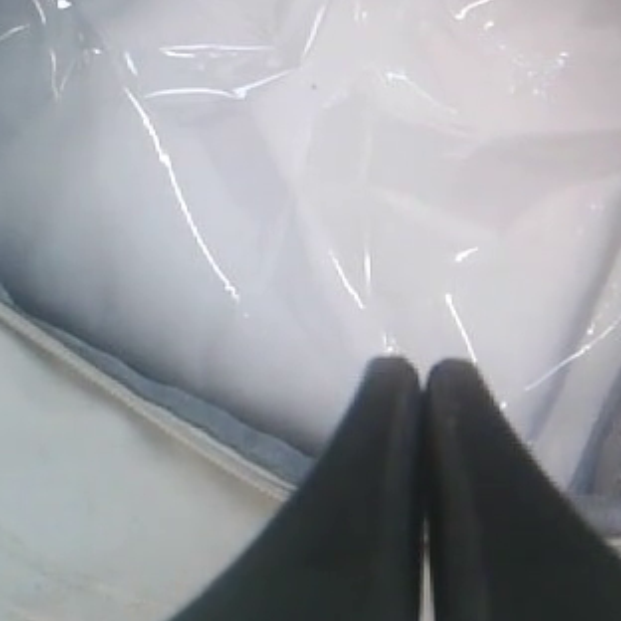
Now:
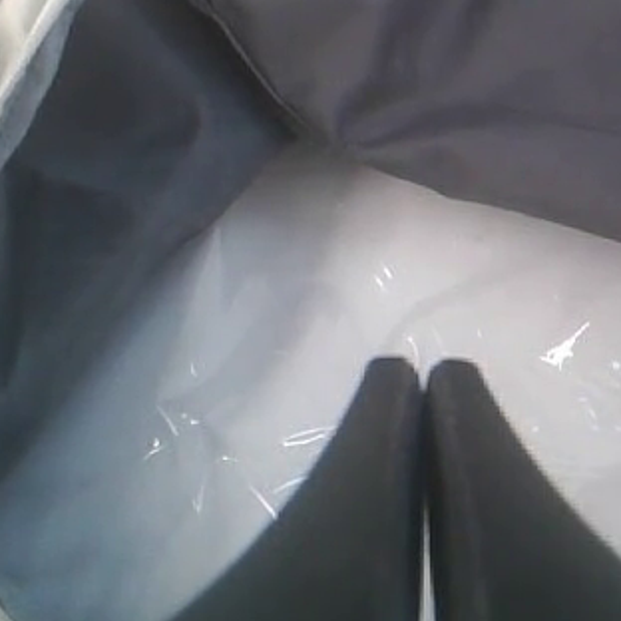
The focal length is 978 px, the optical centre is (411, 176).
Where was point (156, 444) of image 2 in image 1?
[17, 24]
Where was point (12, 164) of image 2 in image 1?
out of view
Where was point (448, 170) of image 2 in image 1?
out of view
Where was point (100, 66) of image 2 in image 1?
out of view
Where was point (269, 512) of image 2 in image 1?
[139, 118]
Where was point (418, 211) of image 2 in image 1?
out of view
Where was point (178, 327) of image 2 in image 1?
out of view
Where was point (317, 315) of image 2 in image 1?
out of view
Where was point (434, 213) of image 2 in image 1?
out of view
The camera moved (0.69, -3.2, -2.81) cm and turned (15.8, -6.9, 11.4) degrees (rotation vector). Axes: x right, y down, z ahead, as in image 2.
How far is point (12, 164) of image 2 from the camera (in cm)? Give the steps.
Match in image 1: out of view, so can't triangulate
Depth ≈ 32.2 cm
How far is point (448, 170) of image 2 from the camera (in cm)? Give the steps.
Match in image 1: out of view, so can't triangulate
Depth ≈ 34.8 cm
